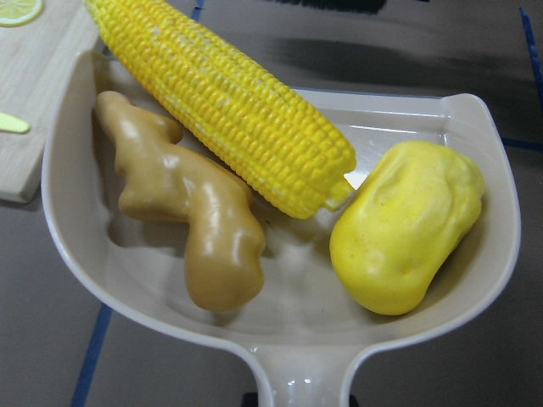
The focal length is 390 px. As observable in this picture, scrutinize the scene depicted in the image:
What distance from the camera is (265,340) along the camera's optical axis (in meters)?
0.168

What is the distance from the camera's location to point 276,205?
0.633 ft

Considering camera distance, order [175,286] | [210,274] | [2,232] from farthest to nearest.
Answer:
[2,232] > [175,286] > [210,274]

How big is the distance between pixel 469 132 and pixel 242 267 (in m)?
0.153

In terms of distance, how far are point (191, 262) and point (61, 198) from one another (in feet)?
0.227

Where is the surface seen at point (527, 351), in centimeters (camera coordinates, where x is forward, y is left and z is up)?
(31.7, -20.6, -11.8)

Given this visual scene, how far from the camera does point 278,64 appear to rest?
43.0 cm

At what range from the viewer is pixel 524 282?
341 millimetres

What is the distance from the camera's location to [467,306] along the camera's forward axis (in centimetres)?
16.1

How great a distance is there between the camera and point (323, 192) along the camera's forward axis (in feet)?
0.605

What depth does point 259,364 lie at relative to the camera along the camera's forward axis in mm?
145

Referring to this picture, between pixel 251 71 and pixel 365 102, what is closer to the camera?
pixel 251 71

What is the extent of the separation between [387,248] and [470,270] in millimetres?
47

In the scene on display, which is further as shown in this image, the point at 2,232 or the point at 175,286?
the point at 2,232

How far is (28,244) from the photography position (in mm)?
330

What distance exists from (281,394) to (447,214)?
0.103 meters

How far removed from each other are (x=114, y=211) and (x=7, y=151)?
21.0cm

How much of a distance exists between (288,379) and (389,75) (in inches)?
14.88

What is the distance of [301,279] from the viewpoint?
206mm

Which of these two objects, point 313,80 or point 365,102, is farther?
point 313,80

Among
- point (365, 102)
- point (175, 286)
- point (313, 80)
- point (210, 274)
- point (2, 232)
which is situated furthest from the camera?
point (313, 80)

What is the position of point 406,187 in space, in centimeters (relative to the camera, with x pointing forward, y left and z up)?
(17.9, -6.1, 0.8)

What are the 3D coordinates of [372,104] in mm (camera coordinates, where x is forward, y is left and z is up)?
(241, -61, 62)
